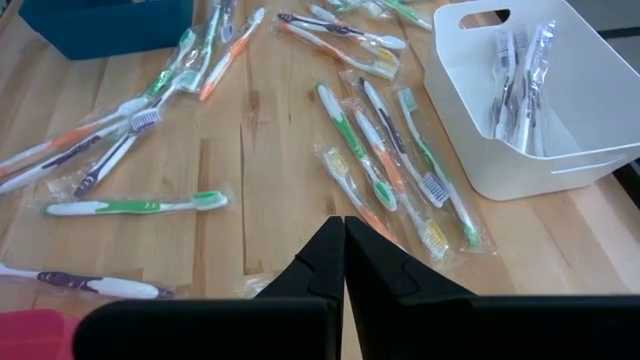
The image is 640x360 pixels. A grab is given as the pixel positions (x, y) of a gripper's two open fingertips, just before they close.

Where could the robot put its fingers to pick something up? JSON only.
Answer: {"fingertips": [[206, 221], [211, 186]]}

